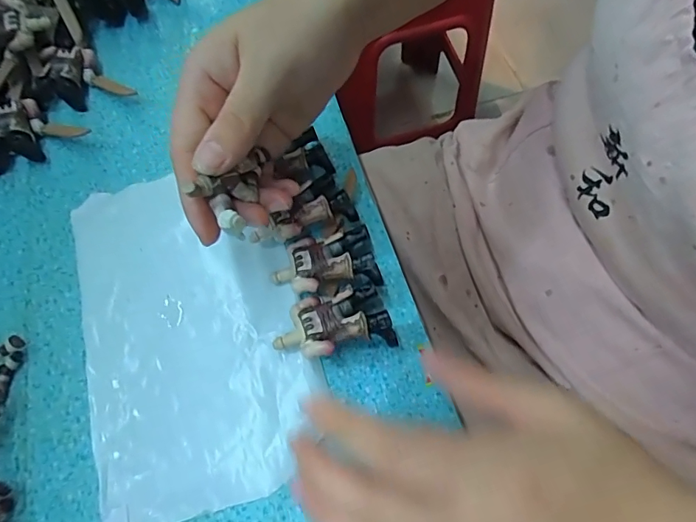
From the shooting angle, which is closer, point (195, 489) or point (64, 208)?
point (195, 489)

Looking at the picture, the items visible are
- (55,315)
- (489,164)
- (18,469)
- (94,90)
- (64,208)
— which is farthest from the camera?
(489,164)

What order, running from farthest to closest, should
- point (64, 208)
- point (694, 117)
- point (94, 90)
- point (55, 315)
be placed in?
point (94, 90), point (64, 208), point (55, 315), point (694, 117)

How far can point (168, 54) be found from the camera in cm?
33.5

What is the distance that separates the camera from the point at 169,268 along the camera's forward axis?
10.34 inches

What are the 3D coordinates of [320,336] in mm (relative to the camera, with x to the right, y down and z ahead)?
(-14, 38, 226)

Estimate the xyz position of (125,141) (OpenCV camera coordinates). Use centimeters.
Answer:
(-15.0, -8.1, 30.2)

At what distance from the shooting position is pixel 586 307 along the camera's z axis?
32.1 cm

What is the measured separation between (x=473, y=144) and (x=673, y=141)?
0.232m

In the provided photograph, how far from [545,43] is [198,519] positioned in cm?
140.5

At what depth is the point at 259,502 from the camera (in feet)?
0.695

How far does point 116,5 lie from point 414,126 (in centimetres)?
100.6

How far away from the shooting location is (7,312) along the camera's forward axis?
25.2 centimetres

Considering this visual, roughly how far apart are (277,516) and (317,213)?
153 millimetres

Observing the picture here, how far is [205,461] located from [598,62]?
0.280 m

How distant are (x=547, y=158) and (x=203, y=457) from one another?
1.062 ft

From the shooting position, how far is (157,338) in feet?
0.809

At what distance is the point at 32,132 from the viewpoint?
0.961 feet

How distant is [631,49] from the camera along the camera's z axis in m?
0.214

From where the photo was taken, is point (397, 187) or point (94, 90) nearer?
point (94, 90)

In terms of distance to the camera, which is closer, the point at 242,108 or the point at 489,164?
the point at 242,108

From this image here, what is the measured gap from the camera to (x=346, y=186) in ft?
0.886

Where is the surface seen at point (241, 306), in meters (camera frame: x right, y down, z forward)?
(-0.060, 0.025, 0.253)
